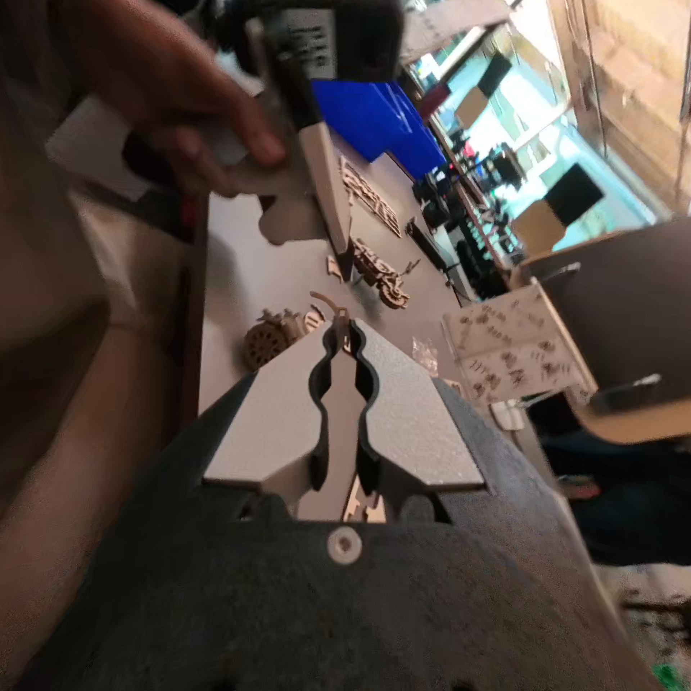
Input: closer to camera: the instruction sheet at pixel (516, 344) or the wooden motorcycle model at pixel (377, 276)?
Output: The wooden motorcycle model.
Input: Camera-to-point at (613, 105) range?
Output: 495.5 centimetres.
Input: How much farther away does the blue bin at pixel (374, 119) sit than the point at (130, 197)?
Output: 28.1 centimetres.
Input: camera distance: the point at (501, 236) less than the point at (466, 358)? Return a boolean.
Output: False
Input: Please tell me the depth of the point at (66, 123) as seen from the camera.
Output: 20.1 centimetres.
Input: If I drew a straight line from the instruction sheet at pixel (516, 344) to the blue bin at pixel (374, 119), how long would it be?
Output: 51.0 centimetres.
